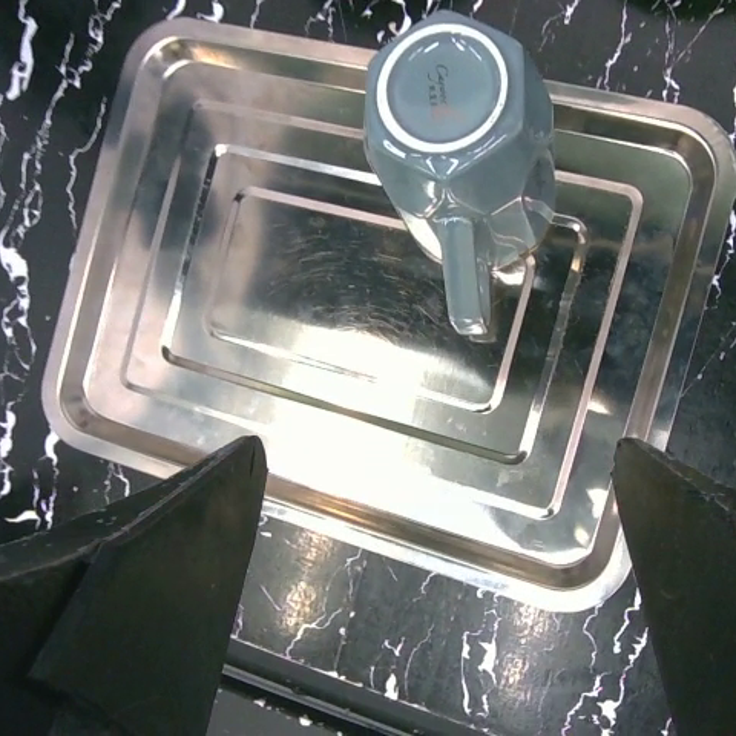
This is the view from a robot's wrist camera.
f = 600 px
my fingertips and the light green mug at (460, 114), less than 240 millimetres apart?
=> yes
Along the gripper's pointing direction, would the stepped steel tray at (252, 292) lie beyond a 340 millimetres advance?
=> no
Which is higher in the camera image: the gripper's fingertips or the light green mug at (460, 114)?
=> the light green mug at (460, 114)
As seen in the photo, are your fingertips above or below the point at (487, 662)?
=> above
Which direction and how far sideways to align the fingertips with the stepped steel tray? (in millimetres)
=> 107 millimetres to the left
